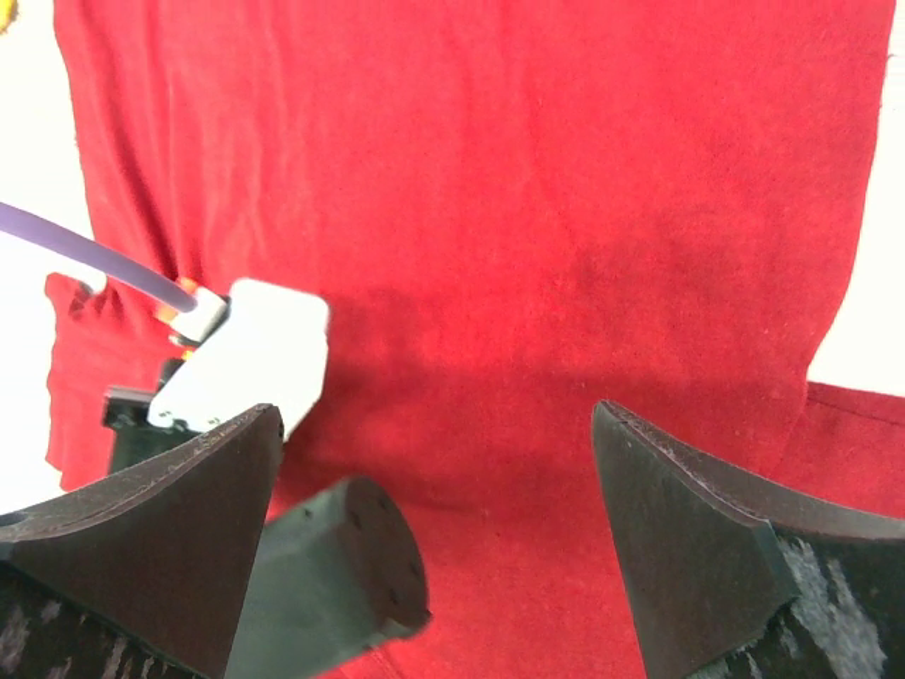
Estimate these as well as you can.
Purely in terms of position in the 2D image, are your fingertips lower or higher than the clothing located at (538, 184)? Lower
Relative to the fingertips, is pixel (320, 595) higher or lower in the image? Lower
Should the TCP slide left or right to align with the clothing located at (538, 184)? Right
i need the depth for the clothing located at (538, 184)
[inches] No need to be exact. 9 inches
